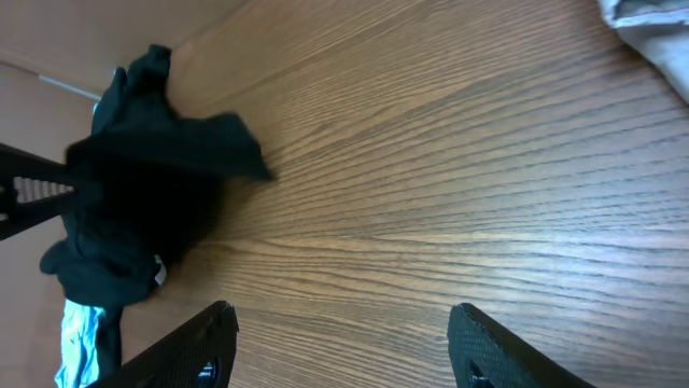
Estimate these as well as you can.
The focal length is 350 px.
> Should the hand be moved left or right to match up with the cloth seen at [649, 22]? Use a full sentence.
With respect to the fingers, the cloth seen at [649, 22] is located on the right.
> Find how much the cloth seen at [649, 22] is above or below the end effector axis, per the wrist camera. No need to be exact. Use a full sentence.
In the wrist camera image, the vertical offset of the cloth seen at [649, 22] from the gripper's pointing line is 8 cm up.
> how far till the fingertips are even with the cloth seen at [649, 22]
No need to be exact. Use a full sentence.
In the gripper's forward direction, the gap from the tips to the cloth seen at [649, 22] measures 13 cm.
